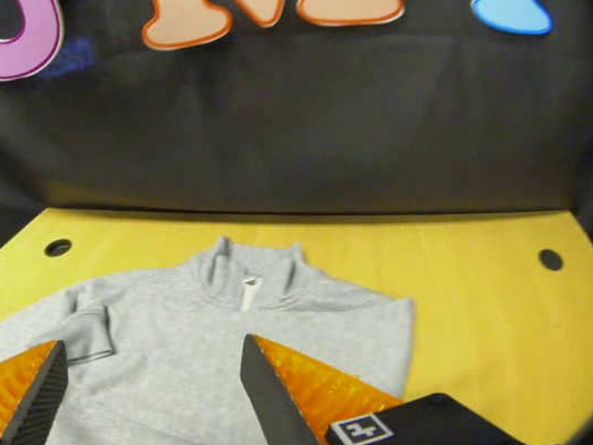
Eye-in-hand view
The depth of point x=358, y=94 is 47.9 centimeters.
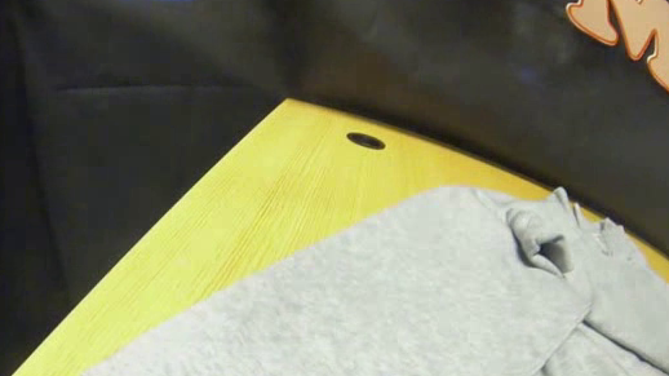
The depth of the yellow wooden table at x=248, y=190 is 33.5 centimeters.
